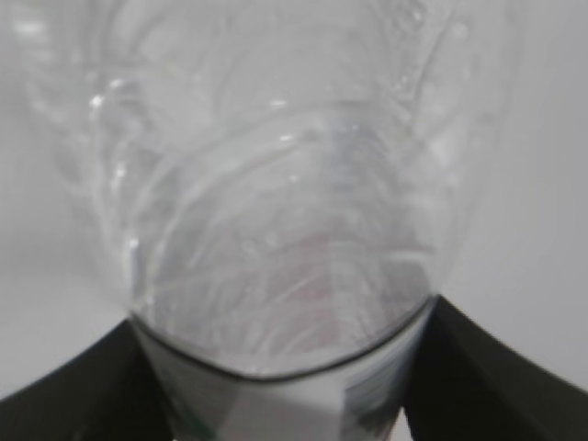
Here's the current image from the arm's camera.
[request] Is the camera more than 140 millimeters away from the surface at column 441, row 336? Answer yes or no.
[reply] No
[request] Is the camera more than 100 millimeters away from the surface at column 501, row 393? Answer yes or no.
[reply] No
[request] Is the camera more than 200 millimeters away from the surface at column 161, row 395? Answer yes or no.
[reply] No
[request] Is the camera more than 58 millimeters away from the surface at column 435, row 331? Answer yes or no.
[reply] Yes
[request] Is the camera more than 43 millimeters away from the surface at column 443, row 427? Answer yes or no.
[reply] Yes
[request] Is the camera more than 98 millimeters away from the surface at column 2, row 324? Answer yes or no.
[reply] Yes
